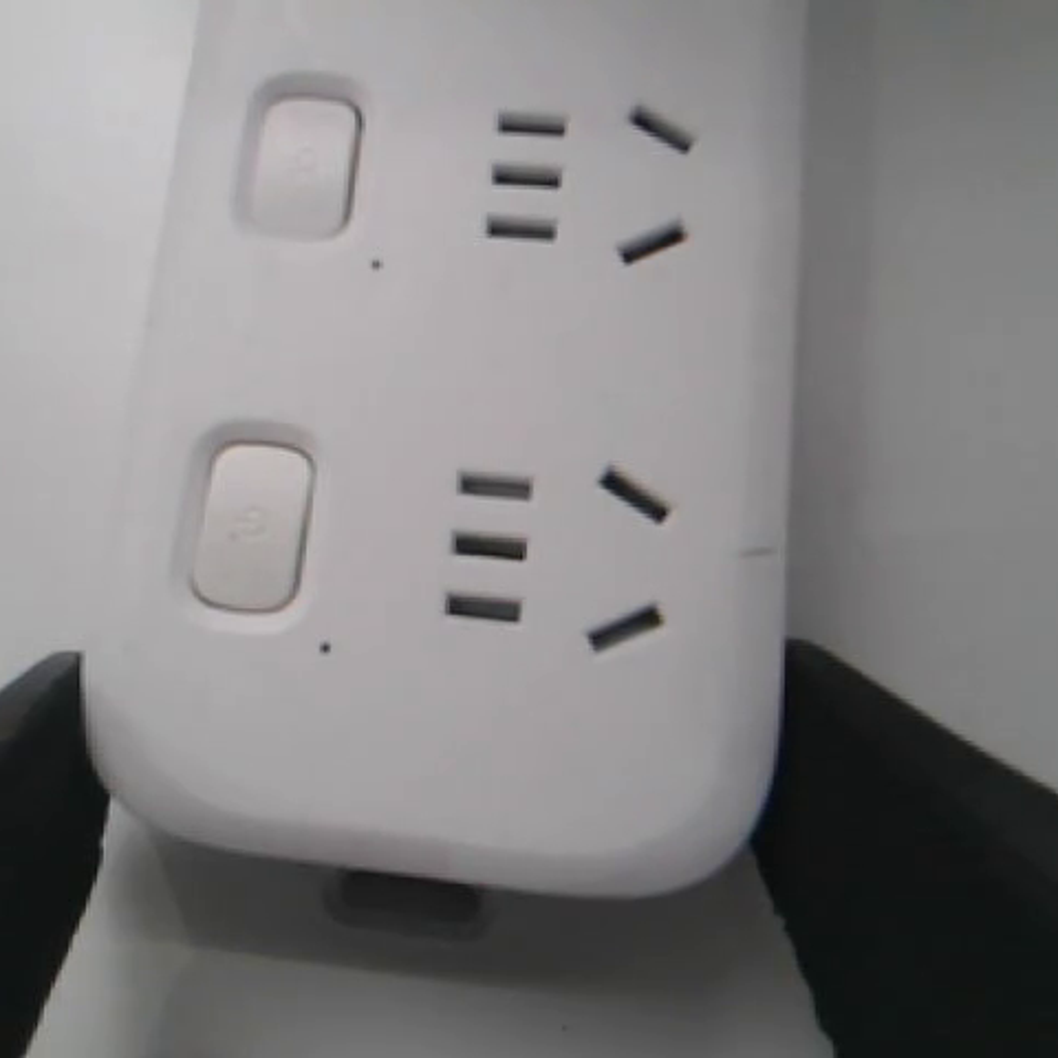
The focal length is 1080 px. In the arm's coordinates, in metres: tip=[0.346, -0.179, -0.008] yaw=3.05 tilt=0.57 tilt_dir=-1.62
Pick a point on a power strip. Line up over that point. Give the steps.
Power strip: at (444, 600)
Spot straight below the gripper: (432, 769)
Error right in the picture ≈ 0.001 m
Error up in the picture ≈ 0.017 m
Picture right, in the arm's axes = (cos(yaw), sin(yaw)) = (cos(3.05), sin(3.05)) = (-0.996, 0.091)
Picture up, in the arm's axes = (-sin(yaw), cos(yaw)) = (-0.091, -0.996)
Move = error right × picture right + error up × picture up = 0.001 × (-0.996, 0.091) + 0.017 × (-0.091, -0.996) = (-0.003, -0.017) m
New position = tip + move = (0.346, -0.179) + (-0.003, -0.017) = (0.343, -0.196) m
Length of the move = √((-0.003)² + (-0.017)²) = 0.017 m
Lined up before the move (within 0.02 m)? 0.017 < 0.02, so yes
